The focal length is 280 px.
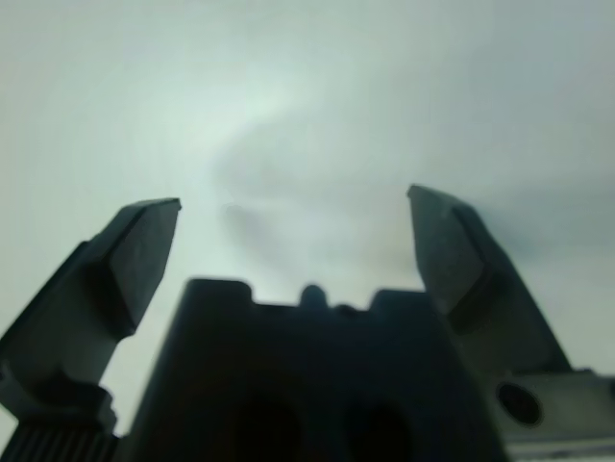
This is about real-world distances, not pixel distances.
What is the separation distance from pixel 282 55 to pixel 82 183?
11.7 cm

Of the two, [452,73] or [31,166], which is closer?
[452,73]

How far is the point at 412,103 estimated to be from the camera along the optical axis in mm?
113

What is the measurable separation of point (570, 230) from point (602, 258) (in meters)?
0.020

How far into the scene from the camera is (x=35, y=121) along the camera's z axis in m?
0.139

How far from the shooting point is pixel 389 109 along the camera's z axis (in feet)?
0.375

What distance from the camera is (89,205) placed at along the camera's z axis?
147 millimetres

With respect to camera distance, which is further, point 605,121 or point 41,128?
point 41,128

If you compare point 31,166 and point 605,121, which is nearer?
point 605,121

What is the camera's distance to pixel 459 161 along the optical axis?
0.376 feet

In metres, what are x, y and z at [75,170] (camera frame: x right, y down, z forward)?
(-0.110, -0.031, 0.142)

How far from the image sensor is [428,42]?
107mm

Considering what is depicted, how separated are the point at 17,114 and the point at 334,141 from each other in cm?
16.0

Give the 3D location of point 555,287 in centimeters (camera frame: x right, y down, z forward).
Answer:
(11.4, 2.3, 12.0)

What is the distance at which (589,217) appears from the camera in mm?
112

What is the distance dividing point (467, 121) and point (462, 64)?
0.021 meters

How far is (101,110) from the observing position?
13.4cm

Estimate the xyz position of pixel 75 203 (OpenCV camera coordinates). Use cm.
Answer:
(-11.5, -1.6, 14.8)

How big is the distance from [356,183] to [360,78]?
0.041 metres

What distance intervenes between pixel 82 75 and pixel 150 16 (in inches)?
1.73

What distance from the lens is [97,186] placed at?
0.469 feet
